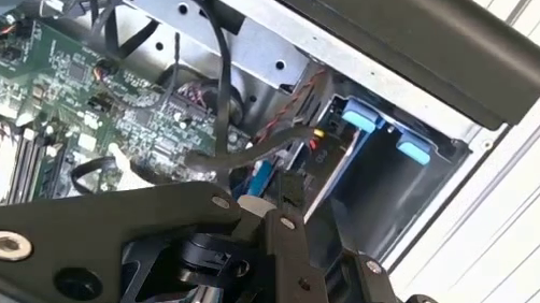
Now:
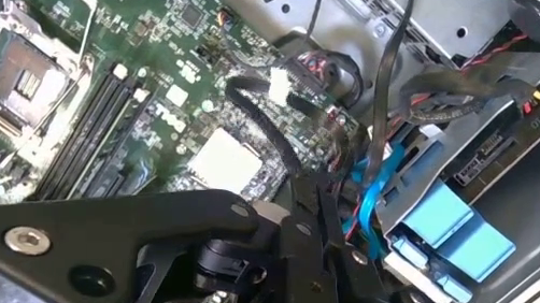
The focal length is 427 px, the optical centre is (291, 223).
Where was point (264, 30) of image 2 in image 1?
[144, 71]
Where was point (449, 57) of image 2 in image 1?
[276, 87]
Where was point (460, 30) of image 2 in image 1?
[279, 63]
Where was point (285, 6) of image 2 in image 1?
[158, 44]
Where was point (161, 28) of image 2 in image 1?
[55, 87]
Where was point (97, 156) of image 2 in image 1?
hidden
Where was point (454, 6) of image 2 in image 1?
[266, 45]
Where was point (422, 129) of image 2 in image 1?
[274, 152]
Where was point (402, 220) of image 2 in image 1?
hidden
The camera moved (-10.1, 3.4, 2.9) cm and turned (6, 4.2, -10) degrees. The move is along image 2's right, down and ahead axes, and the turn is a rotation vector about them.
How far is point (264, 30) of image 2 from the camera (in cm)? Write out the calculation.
In image 1: (144, 71)
Lens distortion: small
With the camera's turn undone = (144, 71) rotated by (-6, -4.2, 10) degrees = (139, 91)
Disparity in x = 139 - 264 = -125 px
Pixels from centre = 139 - 291 = -152 px
Depth = (focal length * move right - pixels from centre * move ahead) / disparity = (427 * (-10.1) - (-152) * 2.9) / (-125) = (-4312.7 - (-440.8)) / (-125) = -3871.9 / (-125) = 31.0 cm
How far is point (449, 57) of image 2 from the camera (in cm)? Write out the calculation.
In image 1: (276, 87)
Lens distortion: small
With the camera's turn undone = (276, 87) rotated by (-6, -4.2, 10) degrees = (265, 131)
Disparity in x = 265 - 449 = -184 px
Pixels from centre = 265 - 291 = -26 px
Depth = (focal length * move right - pixels from centre * move ahead) / disparity = (427 * (-10.1) - (-26) * 2.9) / (-184) = (-4312.7 - (-75.4)) / (-184) = -4237.3 / (-184) = 23.0 cm
